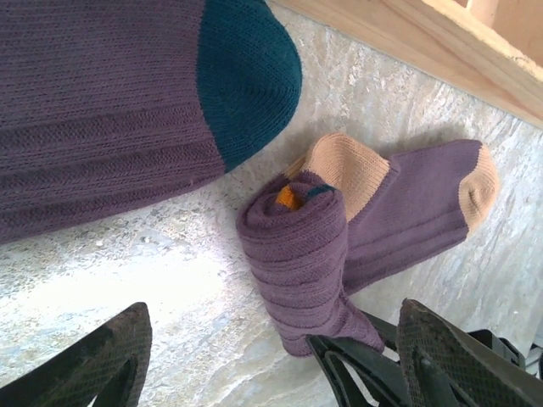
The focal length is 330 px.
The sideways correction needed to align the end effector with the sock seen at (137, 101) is 1.8 inches left.
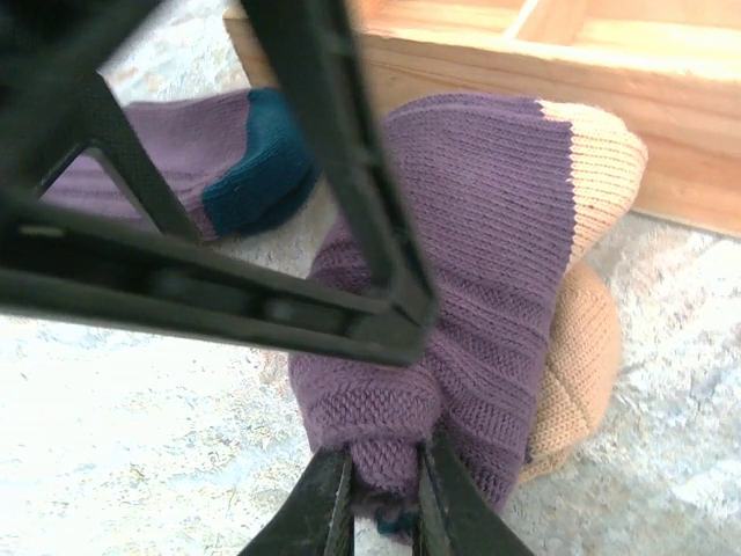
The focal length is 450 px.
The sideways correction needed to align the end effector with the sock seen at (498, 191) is 0.9 inches right.
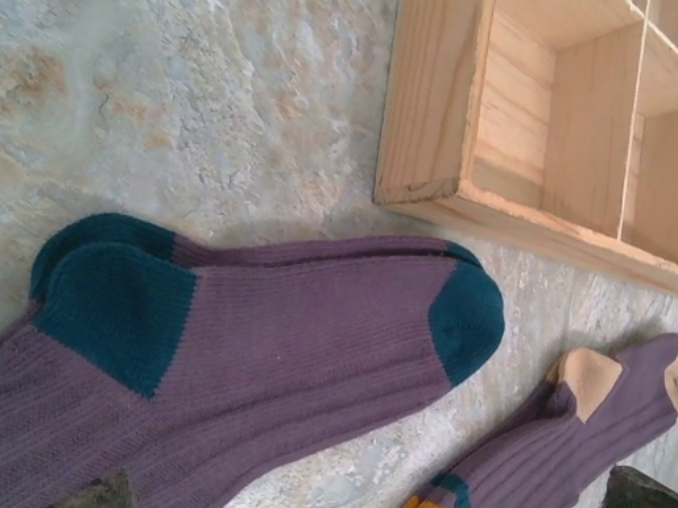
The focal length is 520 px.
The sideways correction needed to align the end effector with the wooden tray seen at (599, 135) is 4.6 inches right.
